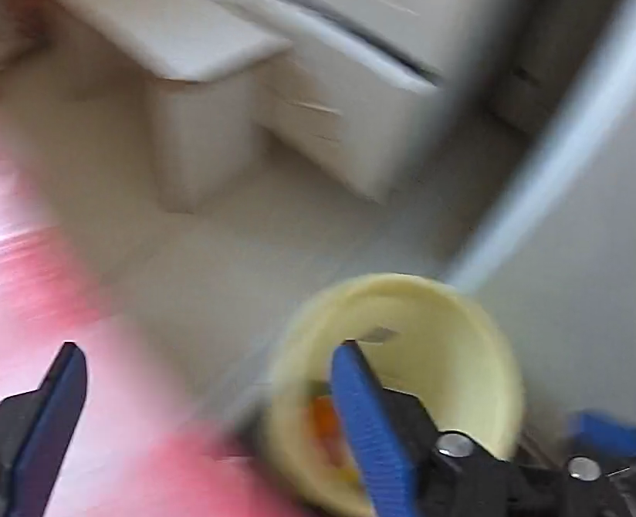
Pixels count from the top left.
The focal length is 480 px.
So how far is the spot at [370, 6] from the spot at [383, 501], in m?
0.557
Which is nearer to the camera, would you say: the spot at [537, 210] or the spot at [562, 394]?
spot at [537, 210]
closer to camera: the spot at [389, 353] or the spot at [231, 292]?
spot at [389, 353]
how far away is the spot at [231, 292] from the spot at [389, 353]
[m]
0.251
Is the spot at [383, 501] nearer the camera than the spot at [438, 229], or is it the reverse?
spot at [383, 501]
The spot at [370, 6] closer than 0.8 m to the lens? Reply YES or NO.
YES
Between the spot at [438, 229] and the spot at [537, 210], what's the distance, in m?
0.436
